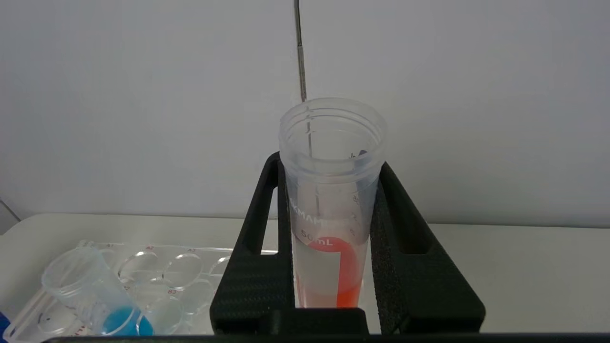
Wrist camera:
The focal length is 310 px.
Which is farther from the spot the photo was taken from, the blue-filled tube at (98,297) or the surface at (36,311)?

the surface at (36,311)

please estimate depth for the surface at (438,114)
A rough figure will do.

about 27 centimetres

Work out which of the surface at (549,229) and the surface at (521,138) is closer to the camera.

the surface at (521,138)

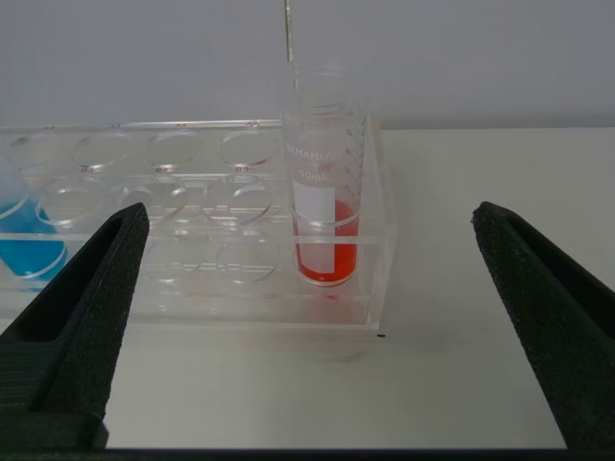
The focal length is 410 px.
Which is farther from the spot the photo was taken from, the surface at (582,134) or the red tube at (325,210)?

the surface at (582,134)

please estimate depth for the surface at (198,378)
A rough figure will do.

about 22 centimetres

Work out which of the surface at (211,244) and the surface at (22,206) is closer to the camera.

the surface at (22,206)

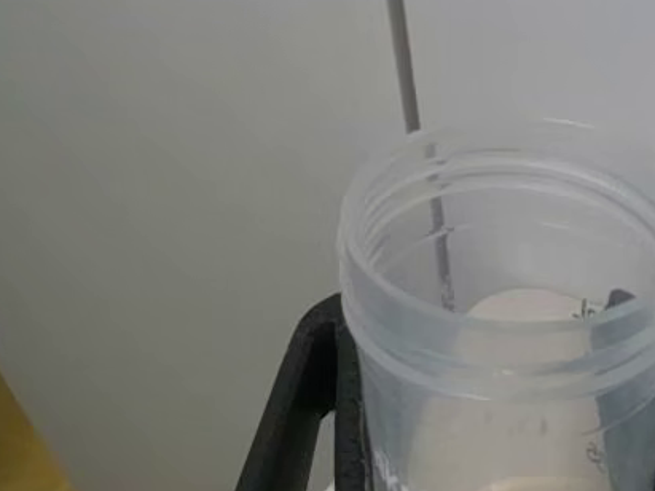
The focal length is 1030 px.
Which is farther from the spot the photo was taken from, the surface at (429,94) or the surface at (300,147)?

the surface at (300,147)

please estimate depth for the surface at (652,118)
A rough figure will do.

about 30 centimetres

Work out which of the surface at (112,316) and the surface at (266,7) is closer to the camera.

the surface at (266,7)

